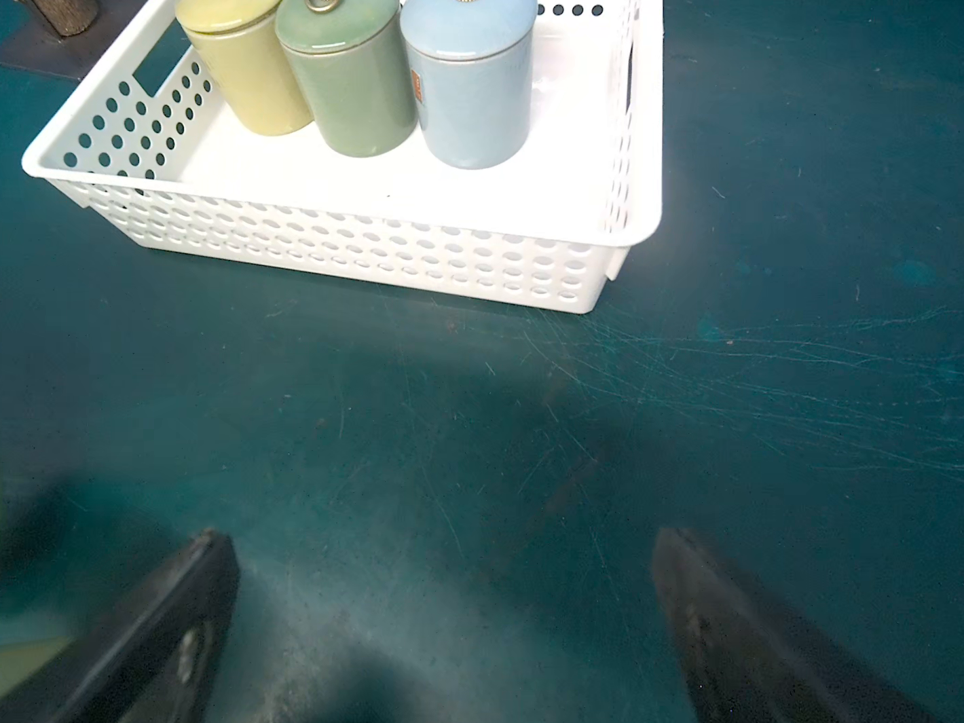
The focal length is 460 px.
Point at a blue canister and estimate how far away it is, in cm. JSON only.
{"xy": [470, 13], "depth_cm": 26.0}
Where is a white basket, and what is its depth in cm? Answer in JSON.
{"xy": [520, 231], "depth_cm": 21.0}
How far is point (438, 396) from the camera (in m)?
0.259
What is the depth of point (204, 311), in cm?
30.3
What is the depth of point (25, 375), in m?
0.294
